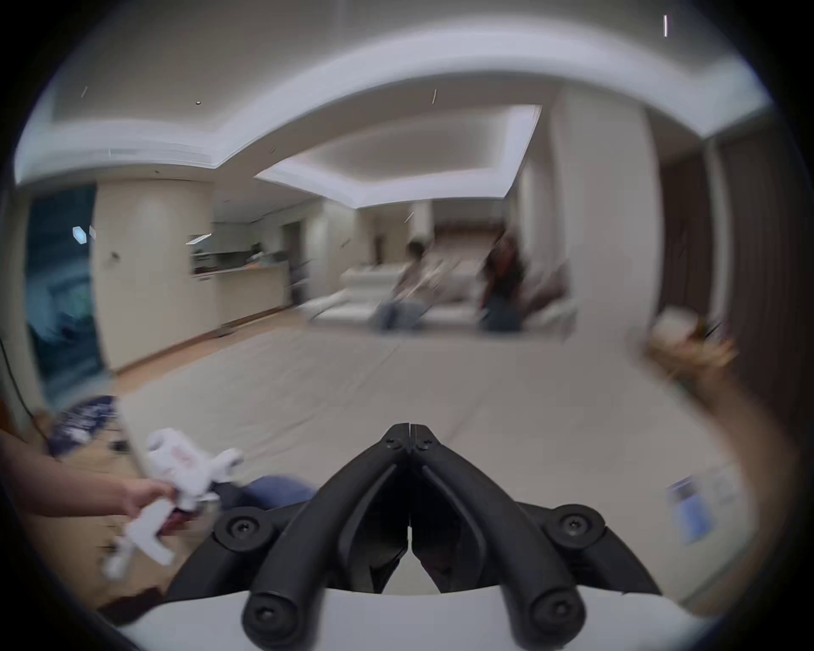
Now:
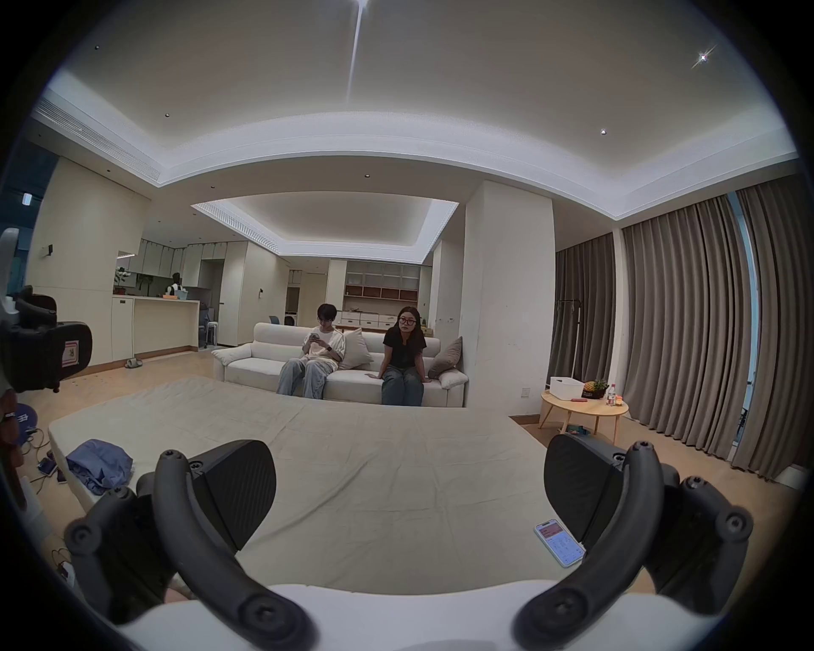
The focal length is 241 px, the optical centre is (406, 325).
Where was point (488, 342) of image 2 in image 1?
[594, 266]
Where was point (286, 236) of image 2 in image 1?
[361, 186]
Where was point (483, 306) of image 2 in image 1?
[586, 225]
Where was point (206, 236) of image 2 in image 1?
[279, 202]
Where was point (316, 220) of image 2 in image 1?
[387, 163]
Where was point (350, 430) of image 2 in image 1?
[457, 362]
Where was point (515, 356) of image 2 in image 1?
[623, 284]
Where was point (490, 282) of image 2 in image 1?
[589, 198]
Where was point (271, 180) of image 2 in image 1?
[330, 129]
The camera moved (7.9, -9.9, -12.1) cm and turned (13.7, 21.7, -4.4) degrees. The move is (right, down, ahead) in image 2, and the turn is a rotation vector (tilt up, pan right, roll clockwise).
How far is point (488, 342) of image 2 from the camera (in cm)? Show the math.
Same point in image 1: (594, 266)
Lens distortion: too large to triangulate
Depth ≈ 204.3 cm
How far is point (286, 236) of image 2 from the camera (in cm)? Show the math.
Same point in image 1: (361, 186)
Lens distortion: too large to triangulate
Depth ≈ 515.8 cm
